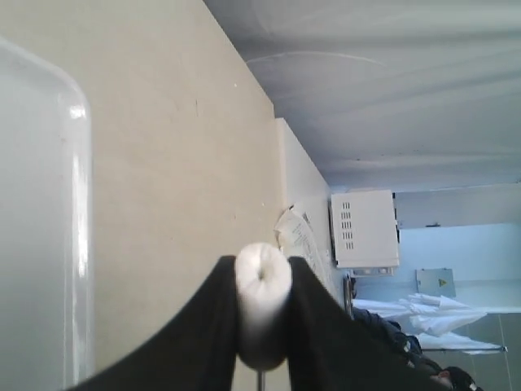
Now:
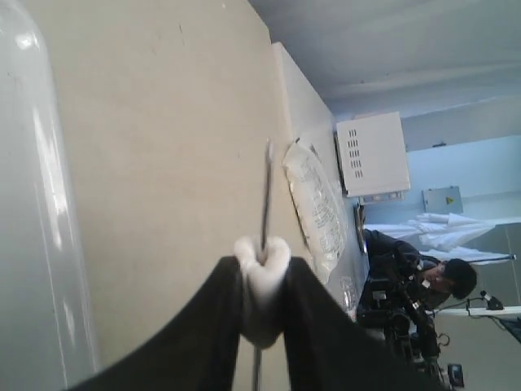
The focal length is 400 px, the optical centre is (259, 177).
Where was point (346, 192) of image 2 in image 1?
[336, 262]
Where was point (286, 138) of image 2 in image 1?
[280, 204]
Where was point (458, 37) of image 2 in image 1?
[447, 128]
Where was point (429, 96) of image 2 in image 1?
[422, 178]
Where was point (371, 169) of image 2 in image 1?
[362, 242]
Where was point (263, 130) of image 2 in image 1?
[259, 195]
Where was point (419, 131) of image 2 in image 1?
[414, 210]
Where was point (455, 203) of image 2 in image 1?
[448, 285]
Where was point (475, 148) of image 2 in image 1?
[468, 232]
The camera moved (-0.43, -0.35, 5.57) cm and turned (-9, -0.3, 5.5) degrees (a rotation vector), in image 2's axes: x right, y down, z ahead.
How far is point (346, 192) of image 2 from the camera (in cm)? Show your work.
Match in image 1: (336, 262)
Lens distortion: small
Without the rotation = (336, 262) rotated by (9, 0.3, -5.5) degrees = (341, 190)
Disparity in x = 341 − 346 = -5 px, too small to triangulate
Depth by eye ≈ 154.6 cm
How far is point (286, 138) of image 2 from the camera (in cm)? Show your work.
Match in image 1: (280, 204)
Lens distortion: small
Without the rotation = (280, 204) rotated by (9, 0.3, -5.5) degrees = (282, 139)
Disparity in x = 282 − 286 = -4 px, too small to triangulate
Depth by eye ≈ 85.7 cm
